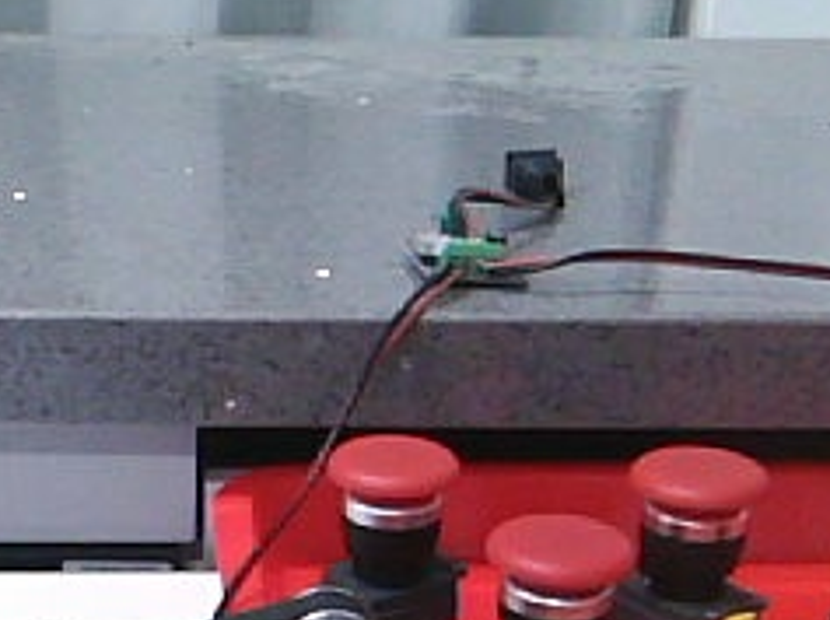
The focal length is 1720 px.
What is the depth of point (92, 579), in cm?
60.0
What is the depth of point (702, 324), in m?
0.560
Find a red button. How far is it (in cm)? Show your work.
Position in the image: (379, 467)
Edge pixels: (327, 469), (457, 469)
Size in the image = 457 - 327 = 130 px
Real size ≈ 3.6 cm
Distance = focal length * real size / size in the image = 1720 * 3.6 / 130 = 47.6 cm
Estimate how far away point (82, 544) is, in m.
0.609
